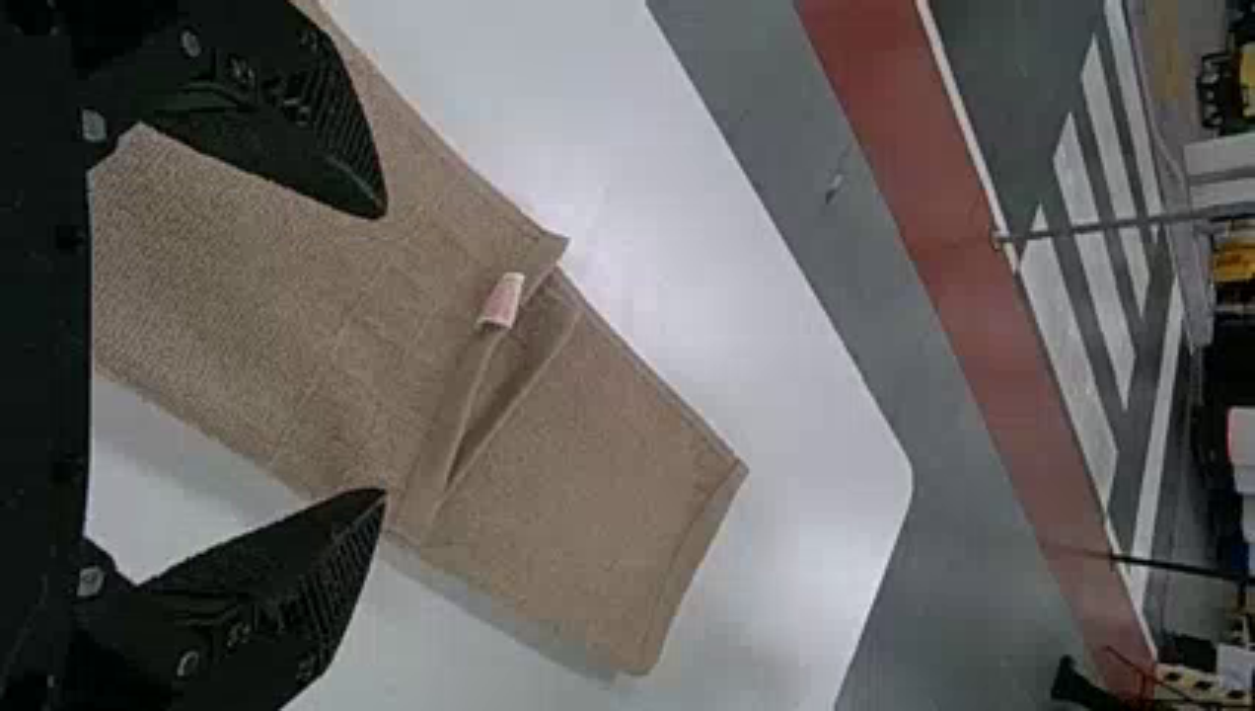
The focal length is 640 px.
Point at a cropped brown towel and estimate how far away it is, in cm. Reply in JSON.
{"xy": [288, 330], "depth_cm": 27.1}
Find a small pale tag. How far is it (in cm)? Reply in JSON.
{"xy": [498, 315], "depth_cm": 31.7}
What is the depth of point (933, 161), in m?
2.65
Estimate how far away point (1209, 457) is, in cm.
659.8
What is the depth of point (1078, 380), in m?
4.00
